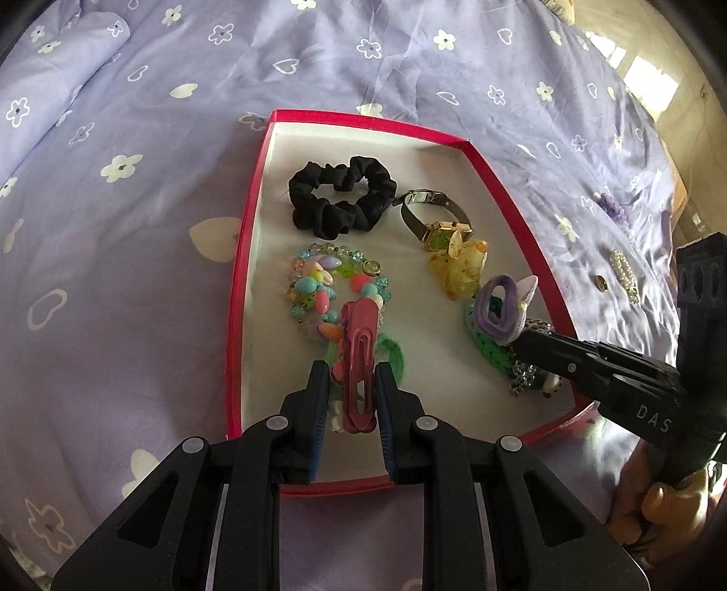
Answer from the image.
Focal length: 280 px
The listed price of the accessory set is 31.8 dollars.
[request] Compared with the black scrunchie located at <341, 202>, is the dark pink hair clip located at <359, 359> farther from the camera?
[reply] no
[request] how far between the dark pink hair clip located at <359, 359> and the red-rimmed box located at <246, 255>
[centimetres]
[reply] about 7.9 cm
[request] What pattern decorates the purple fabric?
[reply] Flowers, hearts and leaf shapes
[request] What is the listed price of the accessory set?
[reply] The listed price of the accessory set is 31.8 dollars.
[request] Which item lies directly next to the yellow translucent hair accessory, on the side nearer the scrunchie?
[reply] A wristwatch
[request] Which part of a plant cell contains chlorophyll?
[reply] Chlorophyll is contained in the chloroplasts of a plant cell.
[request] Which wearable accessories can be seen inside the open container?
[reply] Scrunchie, watch, beaded bracelet, hair clip and hair ties
